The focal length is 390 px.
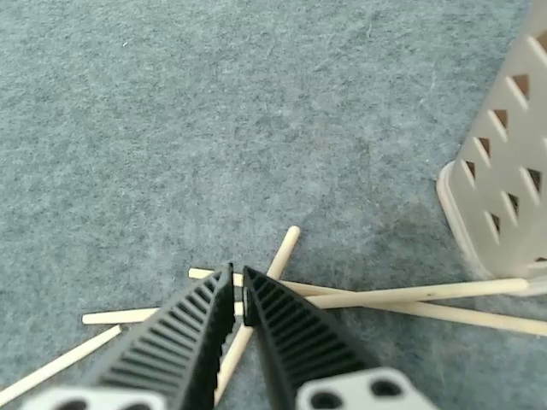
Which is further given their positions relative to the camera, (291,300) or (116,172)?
(116,172)

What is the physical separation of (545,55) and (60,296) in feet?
0.675

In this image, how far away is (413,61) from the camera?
215mm

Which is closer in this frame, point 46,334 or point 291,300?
point 291,300

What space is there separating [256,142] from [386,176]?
0.068 metres

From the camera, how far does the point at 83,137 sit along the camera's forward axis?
20.6 centimetres

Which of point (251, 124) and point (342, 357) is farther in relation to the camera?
point (251, 124)

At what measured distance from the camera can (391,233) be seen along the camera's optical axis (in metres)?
0.182

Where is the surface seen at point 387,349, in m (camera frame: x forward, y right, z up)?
(0.163, 0.051, -0.062)

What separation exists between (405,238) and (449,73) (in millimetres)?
98

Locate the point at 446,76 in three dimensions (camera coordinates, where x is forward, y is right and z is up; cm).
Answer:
(21.1, 9.8, 6.8)

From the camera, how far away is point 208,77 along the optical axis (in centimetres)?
21.7

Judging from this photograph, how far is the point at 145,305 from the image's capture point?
176 mm

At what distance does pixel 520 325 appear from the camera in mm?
161

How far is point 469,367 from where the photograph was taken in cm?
16.0

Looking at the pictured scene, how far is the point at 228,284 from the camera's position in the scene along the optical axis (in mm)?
119

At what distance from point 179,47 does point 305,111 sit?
8.5 cm

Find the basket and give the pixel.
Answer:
[504,172]
